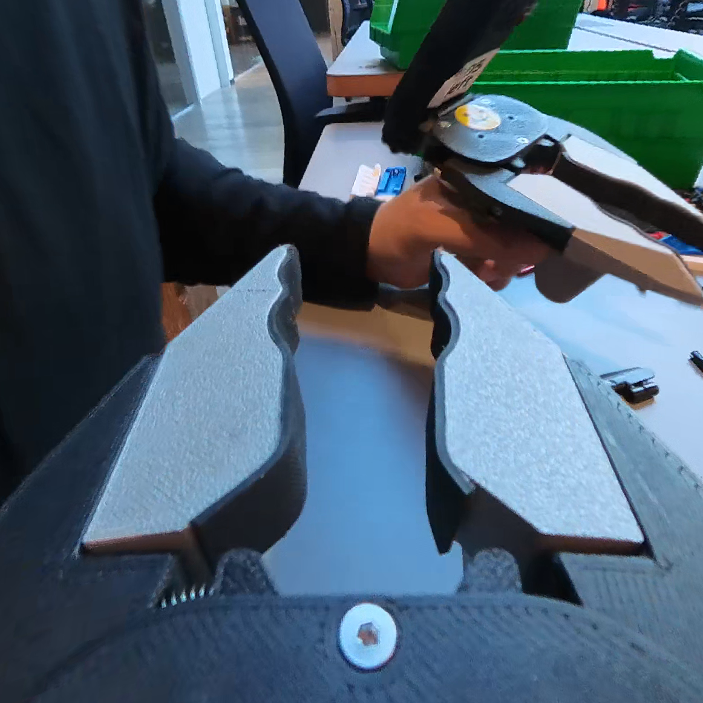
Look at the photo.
**Find which of the point at (225,283) and the point at (426,171) lies farther from the camera.**
The point at (426,171).

**Find which of the point at (595,410) and the point at (614,379) lies farther from the camera.**
The point at (614,379).

**Find which of the point at (336,77) and the point at (265,369) lies farther from the camera.**
The point at (336,77).

**I'd like the distance from the camera to the point at (541,98). Report lengths in centimetres.**
~43.3 centimeters.

